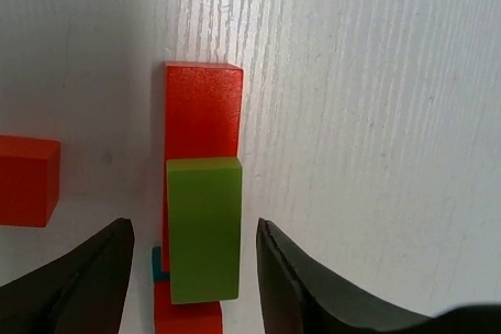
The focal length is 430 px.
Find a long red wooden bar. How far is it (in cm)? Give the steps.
Location: (203, 109)
Opposite edges: (203, 158), (204, 64)
Apparent span = √((204 − 203)² + (158 − 64)²) = 94 px
Real span ≈ 3.1 cm
Depth = focal length × real span / apparent span = 430 × 3.1 / 94 = 14.2 cm
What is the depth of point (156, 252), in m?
0.18
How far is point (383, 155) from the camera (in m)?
0.18
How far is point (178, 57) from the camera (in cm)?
15.8
